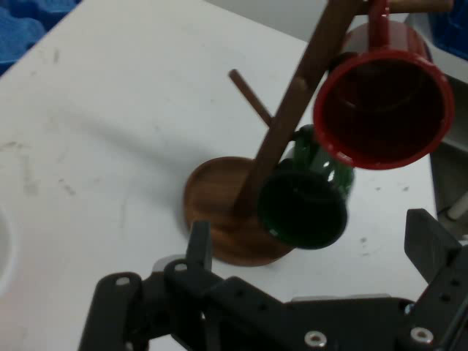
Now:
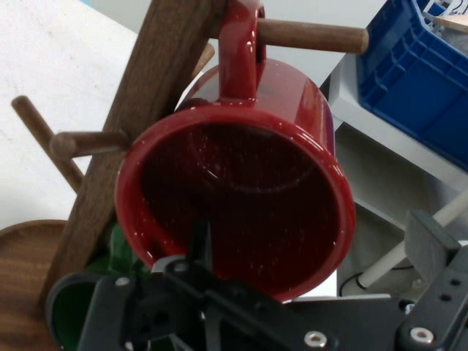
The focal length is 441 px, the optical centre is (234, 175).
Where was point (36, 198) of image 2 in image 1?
[207, 145]
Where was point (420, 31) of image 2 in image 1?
out of view
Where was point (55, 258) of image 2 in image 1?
[253, 168]
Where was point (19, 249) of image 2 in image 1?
[211, 176]
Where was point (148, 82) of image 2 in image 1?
[324, 46]
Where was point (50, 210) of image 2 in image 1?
[218, 152]
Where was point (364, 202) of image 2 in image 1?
[447, 139]
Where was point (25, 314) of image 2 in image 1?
[225, 214]
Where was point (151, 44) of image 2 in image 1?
[327, 26]
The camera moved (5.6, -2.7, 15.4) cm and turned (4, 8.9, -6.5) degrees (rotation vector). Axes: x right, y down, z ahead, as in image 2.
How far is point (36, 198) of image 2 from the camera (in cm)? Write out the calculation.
Same point in image 1: (207, 145)
Lens distortion: small
With the camera's turn undone = (207, 145) rotated by (-4, -8.9, 6.5) degrees = (139, 169)
Parallax in x = 139 − 36 = 103 px
Pixels from centre = 139 − 234 = -95 px
Depth = (focal length × move right − pixels from centre × move ahead) / parallax = (441 × 5.6 − (-95) × 15.4) / 103 = (2469.6 − (-1463)) / 103 = 3932.6 / 103 = 38.2 cm
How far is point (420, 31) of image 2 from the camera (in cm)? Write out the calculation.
Same point in image 1: out of view, so can't triangulate
Depth ≈ 100.9 cm
